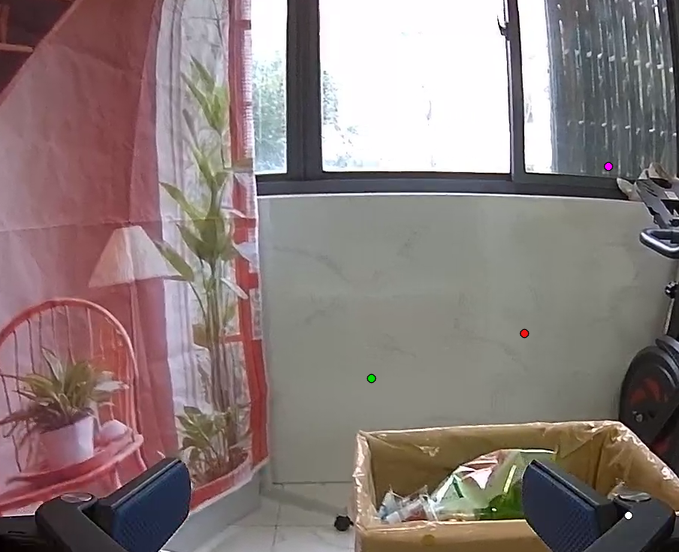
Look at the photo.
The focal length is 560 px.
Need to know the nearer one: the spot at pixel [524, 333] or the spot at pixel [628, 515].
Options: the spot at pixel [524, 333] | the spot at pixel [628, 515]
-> the spot at pixel [628, 515]
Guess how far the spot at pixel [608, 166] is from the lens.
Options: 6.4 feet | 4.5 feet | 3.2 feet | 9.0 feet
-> 6.4 feet
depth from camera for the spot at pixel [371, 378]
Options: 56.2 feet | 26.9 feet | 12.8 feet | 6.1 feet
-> 6.1 feet
